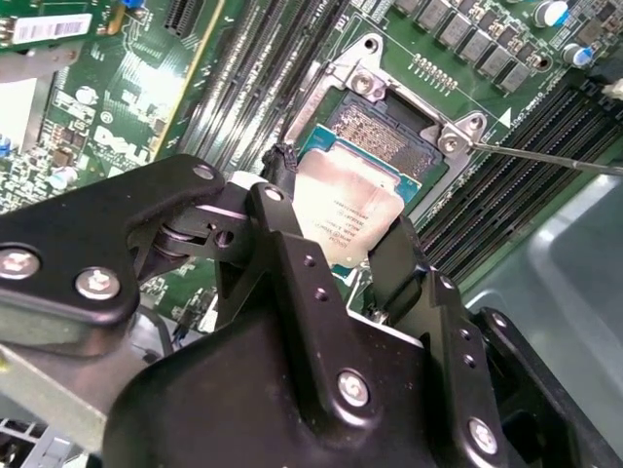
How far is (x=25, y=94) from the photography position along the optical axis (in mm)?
161

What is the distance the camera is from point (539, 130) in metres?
0.165

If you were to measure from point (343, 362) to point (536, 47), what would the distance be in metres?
0.152

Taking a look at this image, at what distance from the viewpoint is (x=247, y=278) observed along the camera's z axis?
0.314 feet

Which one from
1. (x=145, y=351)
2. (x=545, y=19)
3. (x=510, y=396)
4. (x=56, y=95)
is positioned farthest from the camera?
(x=145, y=351)

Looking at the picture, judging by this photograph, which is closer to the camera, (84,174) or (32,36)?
(32,36)

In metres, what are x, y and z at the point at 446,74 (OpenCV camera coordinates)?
(0.056, -0.064, 0.157)

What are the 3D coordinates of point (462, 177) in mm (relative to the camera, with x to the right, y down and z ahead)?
(71, -25, 180)

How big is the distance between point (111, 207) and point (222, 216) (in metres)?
0.030

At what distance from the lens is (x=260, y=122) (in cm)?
17.0

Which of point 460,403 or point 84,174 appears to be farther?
point 84,174

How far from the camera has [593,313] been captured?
14.9 centimetres

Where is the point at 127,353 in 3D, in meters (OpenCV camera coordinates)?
(-0.030, 0.020, 0.063)

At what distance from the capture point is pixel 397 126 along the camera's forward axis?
166 mm

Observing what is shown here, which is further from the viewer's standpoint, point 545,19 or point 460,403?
point 545,19

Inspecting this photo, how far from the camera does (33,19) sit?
0.104 m

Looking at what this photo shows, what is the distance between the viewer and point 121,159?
0.185 meters

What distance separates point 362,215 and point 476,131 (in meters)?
0.068

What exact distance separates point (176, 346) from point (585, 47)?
0.783 feet

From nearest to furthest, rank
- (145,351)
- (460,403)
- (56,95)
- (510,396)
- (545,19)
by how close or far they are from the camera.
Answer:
(460,403), (510,396), (545,19), (56,95), (145,351)

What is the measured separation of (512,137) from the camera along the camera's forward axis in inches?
6.61

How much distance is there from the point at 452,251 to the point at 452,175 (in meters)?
0.041

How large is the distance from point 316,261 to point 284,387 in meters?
0.030
